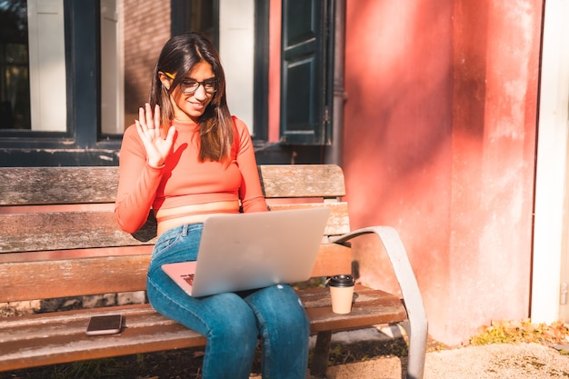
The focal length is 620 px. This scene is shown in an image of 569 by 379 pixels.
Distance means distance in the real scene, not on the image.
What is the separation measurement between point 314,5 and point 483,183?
169 cm

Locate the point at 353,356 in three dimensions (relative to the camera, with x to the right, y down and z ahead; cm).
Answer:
(34, 84, 308)

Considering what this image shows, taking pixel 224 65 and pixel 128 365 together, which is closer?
pixel 128 365

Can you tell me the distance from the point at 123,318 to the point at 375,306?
3.07 ft

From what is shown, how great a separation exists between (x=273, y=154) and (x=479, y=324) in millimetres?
2083

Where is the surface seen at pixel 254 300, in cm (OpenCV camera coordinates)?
(-10, 36, 201)

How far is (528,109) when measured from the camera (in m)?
3.25

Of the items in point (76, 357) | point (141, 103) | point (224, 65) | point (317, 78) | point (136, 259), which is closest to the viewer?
point (76, 357)

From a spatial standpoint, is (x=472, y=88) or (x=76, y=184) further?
(x=472, y=88)

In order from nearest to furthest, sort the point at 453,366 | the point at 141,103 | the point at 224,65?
the point at 453,366 → the point at 224,65 → the point at 141,103

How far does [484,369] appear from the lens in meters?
2.87

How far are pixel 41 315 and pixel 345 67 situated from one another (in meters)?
2.67

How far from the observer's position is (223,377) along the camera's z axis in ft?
5.90

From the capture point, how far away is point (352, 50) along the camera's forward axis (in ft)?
13.4

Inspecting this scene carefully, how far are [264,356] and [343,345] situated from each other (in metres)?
1.37

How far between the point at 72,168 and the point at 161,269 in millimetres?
667

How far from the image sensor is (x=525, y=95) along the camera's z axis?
10.6 feet

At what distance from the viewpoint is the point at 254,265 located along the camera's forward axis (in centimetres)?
189

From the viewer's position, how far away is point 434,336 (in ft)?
10.6

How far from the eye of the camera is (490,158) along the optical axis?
10.4ft

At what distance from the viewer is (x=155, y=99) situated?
2.48 m

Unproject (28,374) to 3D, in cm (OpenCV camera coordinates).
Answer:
(-120, 86, 288)

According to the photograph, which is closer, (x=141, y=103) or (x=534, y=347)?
(x=534, y=347)
